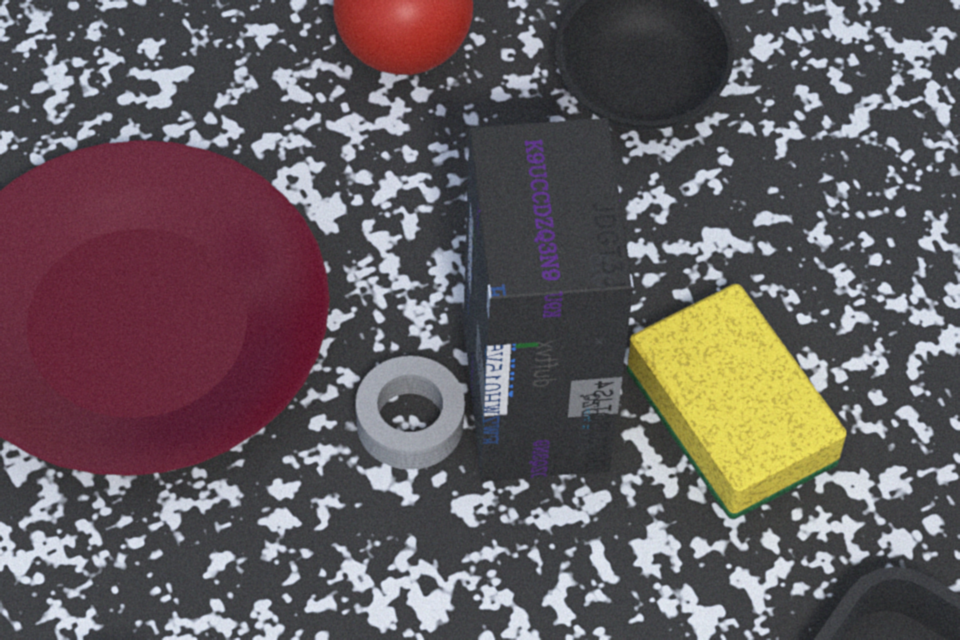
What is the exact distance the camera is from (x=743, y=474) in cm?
138.1

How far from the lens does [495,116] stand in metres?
1.52

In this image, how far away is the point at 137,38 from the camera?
1.54 metres

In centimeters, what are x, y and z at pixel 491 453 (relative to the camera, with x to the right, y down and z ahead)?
(0.5, 6.3, 138.8)

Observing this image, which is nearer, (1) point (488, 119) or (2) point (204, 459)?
(2) point (204, 459)

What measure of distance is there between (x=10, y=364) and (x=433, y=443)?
0.699 ft

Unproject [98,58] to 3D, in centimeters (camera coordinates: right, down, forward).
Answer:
(-20.1, -13.8, 153.6)

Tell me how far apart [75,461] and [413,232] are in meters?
0.22

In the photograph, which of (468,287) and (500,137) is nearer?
(500,137)

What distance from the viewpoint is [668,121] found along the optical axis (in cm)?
149.1

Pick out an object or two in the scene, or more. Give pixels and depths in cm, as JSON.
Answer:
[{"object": "sponge", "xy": [735, 401], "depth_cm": 140.1}]

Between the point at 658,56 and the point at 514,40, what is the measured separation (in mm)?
77

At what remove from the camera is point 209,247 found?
4.832ft

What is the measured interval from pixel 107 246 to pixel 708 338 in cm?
30.7

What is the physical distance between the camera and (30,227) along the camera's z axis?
57.75 inches

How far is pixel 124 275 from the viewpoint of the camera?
1.46 meters

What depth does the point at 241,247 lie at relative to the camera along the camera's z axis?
1.47 m
